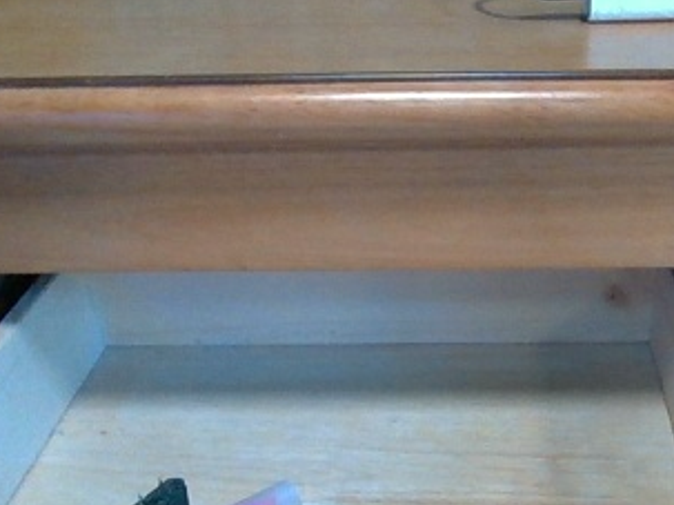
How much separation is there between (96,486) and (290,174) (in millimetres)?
195

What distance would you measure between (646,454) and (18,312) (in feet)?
1.06

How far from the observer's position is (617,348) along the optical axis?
503 mm

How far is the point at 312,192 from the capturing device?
379mm

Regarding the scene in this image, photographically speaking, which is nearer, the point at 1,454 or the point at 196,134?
the point at 196,134

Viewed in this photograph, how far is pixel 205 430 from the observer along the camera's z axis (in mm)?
483

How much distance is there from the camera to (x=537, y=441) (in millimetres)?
441

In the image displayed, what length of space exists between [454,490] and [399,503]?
27 millimetres

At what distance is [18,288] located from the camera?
492mm

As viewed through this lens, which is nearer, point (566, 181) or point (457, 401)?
point (566, 181)

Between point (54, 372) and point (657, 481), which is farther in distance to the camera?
point (54, 372)

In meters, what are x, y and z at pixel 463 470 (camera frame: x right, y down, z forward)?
(0.063, 0.108, 0.430)

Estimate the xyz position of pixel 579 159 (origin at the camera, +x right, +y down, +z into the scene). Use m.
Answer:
(0.099, -0.038, 0.354)

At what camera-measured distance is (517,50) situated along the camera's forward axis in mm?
378

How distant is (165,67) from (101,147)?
0.04 m

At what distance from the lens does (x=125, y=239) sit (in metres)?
0.41

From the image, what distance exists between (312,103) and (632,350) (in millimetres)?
260

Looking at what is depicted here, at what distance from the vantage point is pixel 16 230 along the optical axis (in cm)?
41.2

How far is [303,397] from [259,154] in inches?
6.84

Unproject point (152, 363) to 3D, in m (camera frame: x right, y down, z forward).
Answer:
(-0.107, 0.067, 0.543)

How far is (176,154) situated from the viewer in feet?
1.25
